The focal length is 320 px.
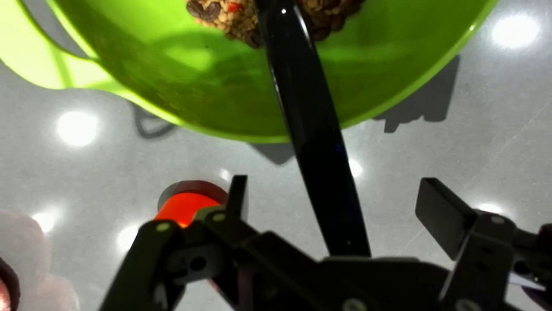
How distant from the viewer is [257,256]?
8.8 cm

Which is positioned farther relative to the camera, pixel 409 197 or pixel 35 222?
pixel 35 222

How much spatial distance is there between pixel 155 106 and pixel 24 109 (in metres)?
0.166

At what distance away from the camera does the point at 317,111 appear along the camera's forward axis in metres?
0.122

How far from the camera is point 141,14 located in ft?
0.563

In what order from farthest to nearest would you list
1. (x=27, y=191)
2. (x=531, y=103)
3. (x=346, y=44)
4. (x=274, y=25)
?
1. (x=27, y=191)
2. (x=531, y=103)
3. (x=346, y=44)
4. (x=274, y=25)

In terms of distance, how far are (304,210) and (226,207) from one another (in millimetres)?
142

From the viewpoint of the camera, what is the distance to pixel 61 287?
0.993ft

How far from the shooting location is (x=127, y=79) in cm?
13.9

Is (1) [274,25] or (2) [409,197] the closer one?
(1) [274,25]

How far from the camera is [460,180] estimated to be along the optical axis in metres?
0.244

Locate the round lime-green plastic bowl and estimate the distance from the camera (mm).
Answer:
[207,99], 167 mm

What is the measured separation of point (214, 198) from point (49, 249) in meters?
0.168

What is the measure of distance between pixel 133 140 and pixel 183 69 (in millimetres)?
89

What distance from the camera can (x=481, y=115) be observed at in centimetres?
22.4

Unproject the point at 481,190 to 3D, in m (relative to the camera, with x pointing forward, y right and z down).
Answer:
(0.248, 0.160, 0.027)

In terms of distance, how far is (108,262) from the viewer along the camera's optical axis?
0.944 ft

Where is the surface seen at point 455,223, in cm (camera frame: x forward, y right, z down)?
(13.0, 7.3, 2.8)
